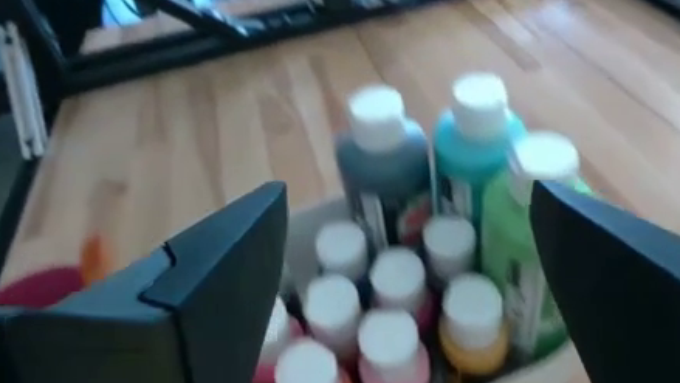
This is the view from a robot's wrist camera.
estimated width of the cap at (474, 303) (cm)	2.6
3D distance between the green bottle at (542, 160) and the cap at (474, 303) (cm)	7.5
